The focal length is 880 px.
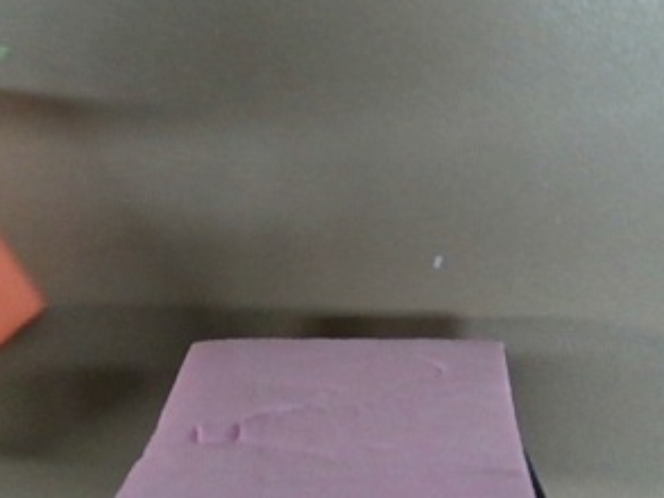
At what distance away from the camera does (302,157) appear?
0.186 m

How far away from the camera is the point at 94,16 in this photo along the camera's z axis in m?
0.182

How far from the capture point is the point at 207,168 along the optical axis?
189 mm

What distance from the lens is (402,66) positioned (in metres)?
0.179

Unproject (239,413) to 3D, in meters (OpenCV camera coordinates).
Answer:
(-0.015, 0.027, 0.151)

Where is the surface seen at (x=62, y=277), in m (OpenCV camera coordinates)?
(-0.059, 0.006, 0.200)

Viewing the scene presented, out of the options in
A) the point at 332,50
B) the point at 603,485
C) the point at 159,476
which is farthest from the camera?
the point at 603,485

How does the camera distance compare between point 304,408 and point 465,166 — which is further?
point 465,166

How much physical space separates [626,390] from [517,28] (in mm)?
84

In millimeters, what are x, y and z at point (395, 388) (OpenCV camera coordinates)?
(11, 24, 157)

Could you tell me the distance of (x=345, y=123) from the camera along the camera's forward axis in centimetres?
18.3

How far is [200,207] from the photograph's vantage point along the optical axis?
19.2cm

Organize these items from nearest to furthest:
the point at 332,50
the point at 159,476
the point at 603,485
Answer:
the point at 159,476, the point at 332,50, the point at 603,485

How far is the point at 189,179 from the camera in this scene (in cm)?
19.0

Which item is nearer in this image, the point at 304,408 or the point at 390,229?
the point at 304,408

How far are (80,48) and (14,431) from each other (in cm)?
9.0

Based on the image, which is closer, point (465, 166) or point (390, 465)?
point (390, 465)

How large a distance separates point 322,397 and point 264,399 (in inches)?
0.40

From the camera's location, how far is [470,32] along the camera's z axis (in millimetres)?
175

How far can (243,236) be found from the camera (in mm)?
193

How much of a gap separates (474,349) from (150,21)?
0.308ft

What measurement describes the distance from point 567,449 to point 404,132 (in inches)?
3.21

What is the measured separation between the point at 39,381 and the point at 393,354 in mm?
87
